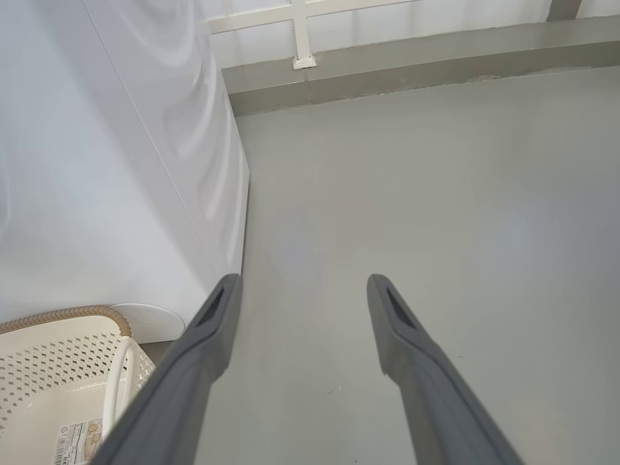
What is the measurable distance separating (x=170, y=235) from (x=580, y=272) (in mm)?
600

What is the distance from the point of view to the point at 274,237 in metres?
0.637

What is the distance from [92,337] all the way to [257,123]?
0.765 meters

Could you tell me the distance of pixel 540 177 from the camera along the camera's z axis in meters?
0.675

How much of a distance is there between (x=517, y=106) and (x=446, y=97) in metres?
0.185

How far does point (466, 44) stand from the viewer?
1054 mm

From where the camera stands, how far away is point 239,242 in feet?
1.875

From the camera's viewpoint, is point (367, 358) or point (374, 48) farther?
point (374, 48)

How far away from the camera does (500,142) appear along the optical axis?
776mm

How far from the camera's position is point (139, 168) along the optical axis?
262mm

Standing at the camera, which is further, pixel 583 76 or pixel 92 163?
pixel 583 76

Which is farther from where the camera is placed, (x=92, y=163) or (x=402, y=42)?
(x=402, y=42)

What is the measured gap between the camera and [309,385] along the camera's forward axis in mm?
423

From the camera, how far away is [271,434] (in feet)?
1.256

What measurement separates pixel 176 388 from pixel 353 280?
492 mm

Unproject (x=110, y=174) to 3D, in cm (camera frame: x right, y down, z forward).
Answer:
(-16.3, -4.8, 25.4)

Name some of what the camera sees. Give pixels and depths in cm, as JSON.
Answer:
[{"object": "white front-loading washing machine", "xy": [75, 162], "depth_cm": 24.4}, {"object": "white railing", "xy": [301, 32], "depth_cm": 102.6}]

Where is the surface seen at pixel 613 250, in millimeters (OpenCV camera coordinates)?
(498, 30, 529)
